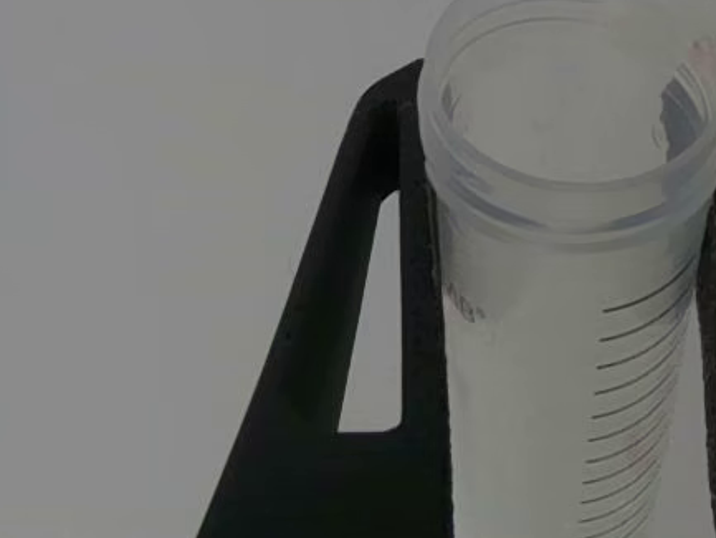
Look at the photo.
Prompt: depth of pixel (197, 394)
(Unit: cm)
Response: around 35.5 centimetres

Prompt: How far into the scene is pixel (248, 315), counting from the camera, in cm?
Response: around 35.9 centimetres

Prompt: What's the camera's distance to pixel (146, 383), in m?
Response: around 0.356 metres

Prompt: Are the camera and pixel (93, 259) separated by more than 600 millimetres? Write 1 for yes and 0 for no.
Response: 0

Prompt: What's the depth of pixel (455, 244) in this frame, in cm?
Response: around 11.4 centimetres

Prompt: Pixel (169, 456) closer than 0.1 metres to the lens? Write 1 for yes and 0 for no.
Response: 0

